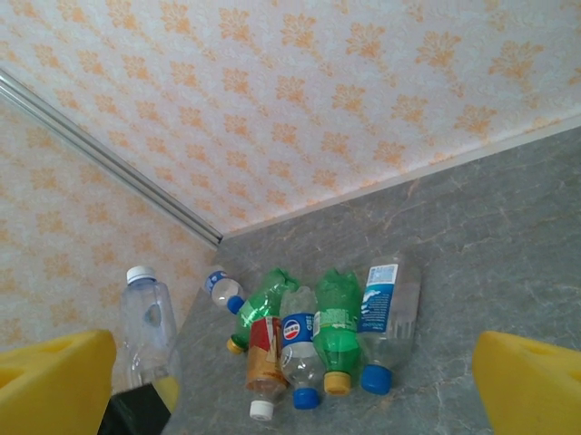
1. To slide the blue cap seen at [376, 378] until it touches the white cap seen at [260, 408], which way, left or right, must the blue cap seen at [376, 378] be pushed as seen in the image? Format: JSON
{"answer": "left"}
2. To get closer to the white cap seen at [260, 408], which way should the gripper slide sideways in the camera's view, right or left? Format: JSON
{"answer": "left"}
